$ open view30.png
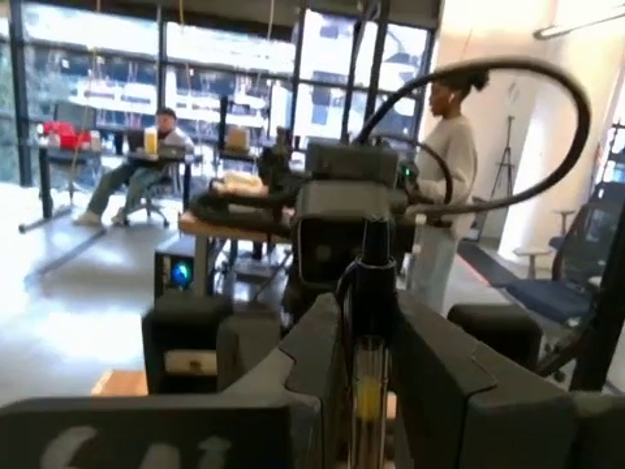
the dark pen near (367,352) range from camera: 0.09 meters
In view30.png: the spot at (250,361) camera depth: 0.18 meters
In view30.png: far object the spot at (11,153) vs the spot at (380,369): The spot at (11,153)
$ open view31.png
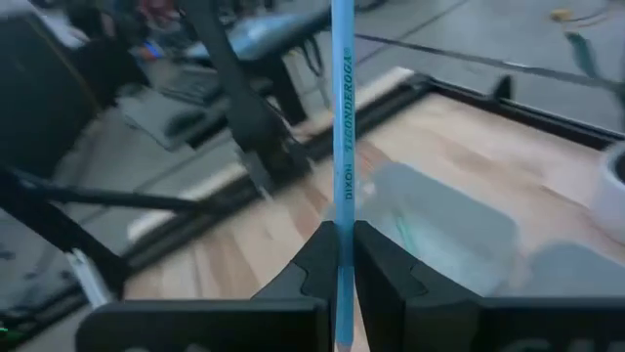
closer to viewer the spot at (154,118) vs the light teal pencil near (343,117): The light teal pencil near (343,117)
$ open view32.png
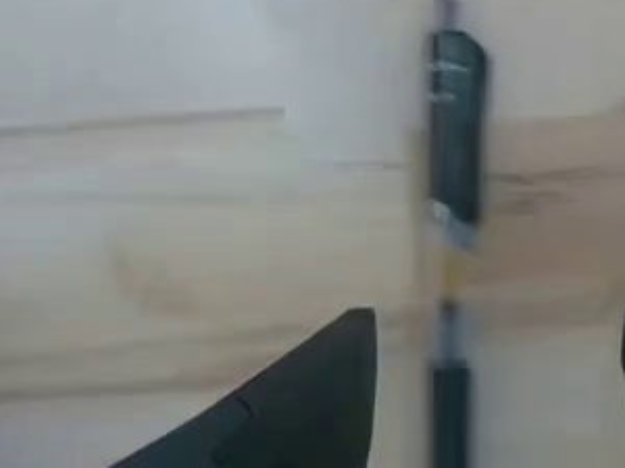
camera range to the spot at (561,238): 0.17 meters
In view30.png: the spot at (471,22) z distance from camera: 4.09 meters
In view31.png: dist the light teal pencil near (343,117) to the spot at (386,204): 0.40 meters
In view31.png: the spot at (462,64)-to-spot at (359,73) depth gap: 0.58 meters
